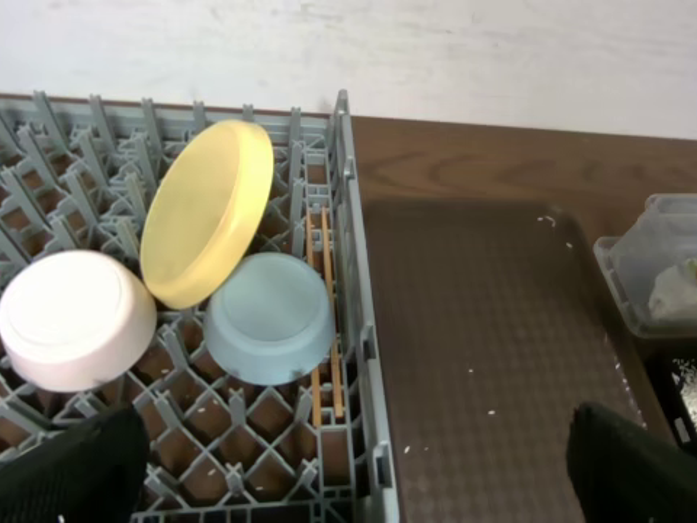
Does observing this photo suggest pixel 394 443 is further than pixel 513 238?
No

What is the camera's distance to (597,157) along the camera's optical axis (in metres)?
0.71

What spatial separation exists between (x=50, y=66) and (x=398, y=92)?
1.438 feet

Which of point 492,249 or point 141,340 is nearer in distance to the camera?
point 141,340

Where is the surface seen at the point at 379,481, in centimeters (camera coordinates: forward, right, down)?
(34.3, 2.3, 16.1)

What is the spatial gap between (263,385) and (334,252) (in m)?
0.16

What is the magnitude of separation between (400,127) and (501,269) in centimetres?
25.7

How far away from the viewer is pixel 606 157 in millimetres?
711

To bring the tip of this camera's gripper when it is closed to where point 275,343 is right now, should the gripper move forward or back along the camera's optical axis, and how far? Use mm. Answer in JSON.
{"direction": "forward", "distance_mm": 279}

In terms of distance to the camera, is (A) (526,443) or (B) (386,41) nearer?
(A) (526,443)

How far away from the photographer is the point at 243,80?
23.96 inches

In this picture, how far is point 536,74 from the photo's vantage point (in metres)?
0.64

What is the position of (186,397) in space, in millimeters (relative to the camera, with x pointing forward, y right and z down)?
(425, -146, 123)

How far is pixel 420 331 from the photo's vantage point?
0.50 meters

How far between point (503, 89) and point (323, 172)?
0.940 feet

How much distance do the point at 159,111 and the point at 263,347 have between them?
14.43 inches

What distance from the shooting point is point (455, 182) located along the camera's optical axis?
0.64m

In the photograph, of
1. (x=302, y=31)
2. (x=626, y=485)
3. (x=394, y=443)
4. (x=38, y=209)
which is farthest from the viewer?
(x=302, y=31)

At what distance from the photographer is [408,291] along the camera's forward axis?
1.727ft

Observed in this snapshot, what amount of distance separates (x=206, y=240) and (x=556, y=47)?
518 mm

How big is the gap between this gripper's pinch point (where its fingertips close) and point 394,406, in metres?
0.38

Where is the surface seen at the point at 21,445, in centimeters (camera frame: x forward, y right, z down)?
(38.2, -26.7, 15.0)

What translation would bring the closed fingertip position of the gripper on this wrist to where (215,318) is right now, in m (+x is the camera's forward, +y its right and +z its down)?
(0.286, -0.107, 0.013)

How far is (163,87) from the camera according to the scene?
60.9 cm

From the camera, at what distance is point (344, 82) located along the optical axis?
625 millimetres

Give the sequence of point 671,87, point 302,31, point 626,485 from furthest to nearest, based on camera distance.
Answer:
1. point 671,87
2. point 302,31
3. point 626,485

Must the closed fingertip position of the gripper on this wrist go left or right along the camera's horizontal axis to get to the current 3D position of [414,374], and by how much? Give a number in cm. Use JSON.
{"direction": "right", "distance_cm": 6.7}
